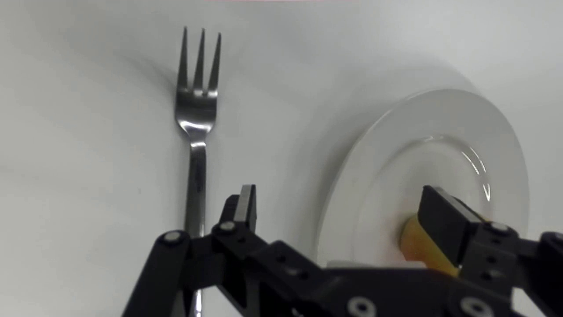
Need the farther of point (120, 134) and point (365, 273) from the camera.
Point (120, 134).
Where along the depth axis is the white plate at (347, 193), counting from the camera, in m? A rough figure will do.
0.24 m.
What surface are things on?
A plain white surface
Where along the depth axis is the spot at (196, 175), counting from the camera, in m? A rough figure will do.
0.19 m.
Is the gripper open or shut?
Open
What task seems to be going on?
The gripper seems to be picking up or placing a yellow-orange object on a plate.
